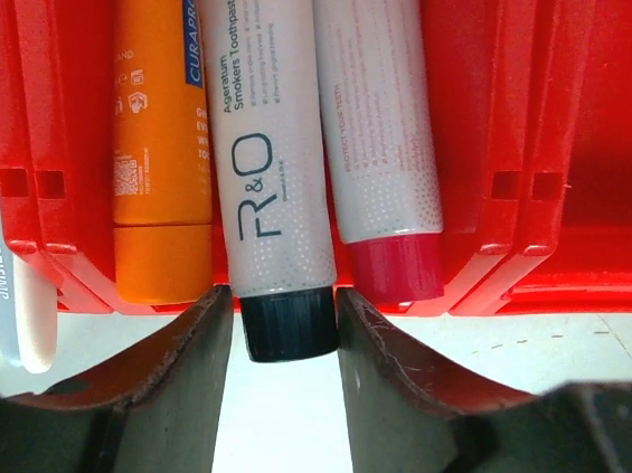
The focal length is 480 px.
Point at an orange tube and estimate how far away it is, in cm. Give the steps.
Pixel: (162, 153)
Endpoints: (113, 139), (207, 136)
Size in pixels = √((207 - 113)² + (139 - 136)²) = 94 px
Physical size ≈ 2.5 cm
Distance = focal length · physical size / size in pixels = 480 · 2.5 / 94 = 12.8 cm
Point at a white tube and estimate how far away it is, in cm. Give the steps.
Pixel: (254, 2)
Endpoints: (217, 168), (322, 159)
Size in pixels = √((322 - 217)² + (168 - 159)²) = 105 px
Physical size ≈ 3.0 cm
Distance = focal length · physical size / size in pixels = 480 · 3.0 / 105 = 13.7 cm
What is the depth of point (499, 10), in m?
0.107
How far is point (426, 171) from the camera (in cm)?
13.6
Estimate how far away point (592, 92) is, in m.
0.182
